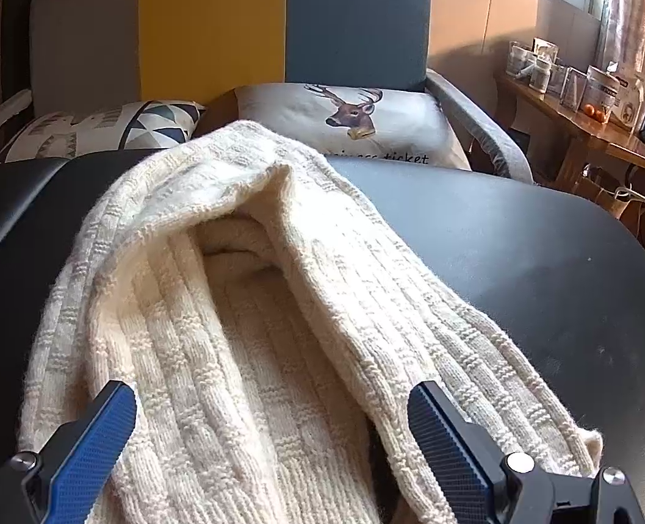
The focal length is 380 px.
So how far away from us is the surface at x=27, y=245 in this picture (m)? 0.301
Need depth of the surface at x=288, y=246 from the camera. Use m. 0.247
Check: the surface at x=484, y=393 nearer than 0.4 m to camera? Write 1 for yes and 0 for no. 1
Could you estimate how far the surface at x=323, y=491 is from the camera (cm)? 17.0
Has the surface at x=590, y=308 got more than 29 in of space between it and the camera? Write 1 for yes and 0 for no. 0
